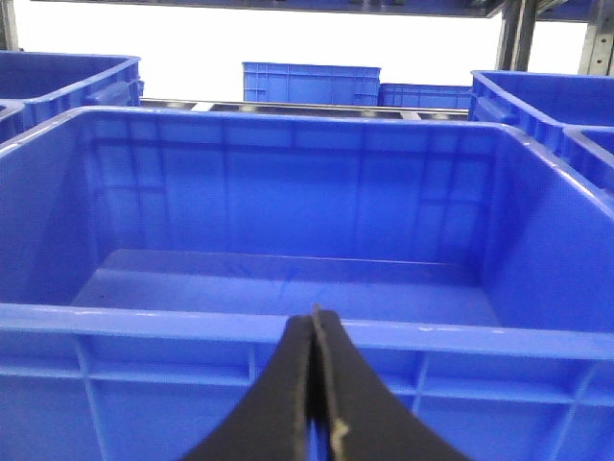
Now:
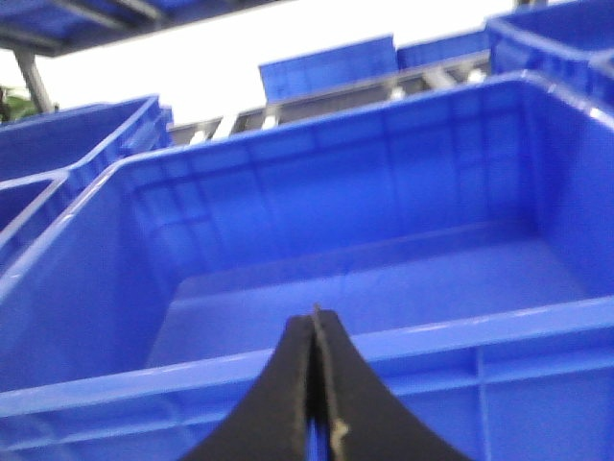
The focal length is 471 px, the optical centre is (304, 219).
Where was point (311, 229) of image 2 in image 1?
[265, 227]
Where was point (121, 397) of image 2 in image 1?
[30, 330]
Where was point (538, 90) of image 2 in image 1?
[514, 142]
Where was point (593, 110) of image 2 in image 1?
[561, 172]
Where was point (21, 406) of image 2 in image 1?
out of view
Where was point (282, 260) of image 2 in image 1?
[227, 252]
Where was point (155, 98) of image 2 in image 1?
[136, 61]
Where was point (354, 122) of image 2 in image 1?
[334, 131]
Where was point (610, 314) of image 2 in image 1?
[559, 349]
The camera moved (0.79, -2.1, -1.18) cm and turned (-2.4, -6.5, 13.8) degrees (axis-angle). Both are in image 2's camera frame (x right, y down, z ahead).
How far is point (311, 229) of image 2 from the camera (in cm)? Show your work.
In image 1: (265, 227)
Lens distortion: small
With the camera's turn undone = (265, 227) rotated by (2.4, 6.5, -13.8) degrees = (319, 210)
Disparity in y = 210 − 229 = -19 px
Pixels from centre = 210 − 219 = -9 px
Depth = (focal length × move down − pixels from centre × move ahead) / disparity = (471 × (-2.1) − (-9) × (-1.18)) / (-19) = (-989.1 − 10.62) / (-19) = -999.72 / (-19) = 52.6 cm
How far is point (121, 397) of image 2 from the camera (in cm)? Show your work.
In image 1: (30, 330)
Lens distortion: small
With the camera's turn undone = (30, 330) rotated by (2.4, 6.5, -13.8) degrees = (129, 356)
Disparity in y = 356 − 397 = -41 px
Pixels from centre = 356 − 219 = 137 px
Depth = (focal length × move down − pixels from centre × move ahead) / disparity = (471 × (-2.1) − 137 × (-1.18)) / (-41) = (-989.1 − (-161.66)) / (-41) = -827.44 / (-41) = 20.2 cm
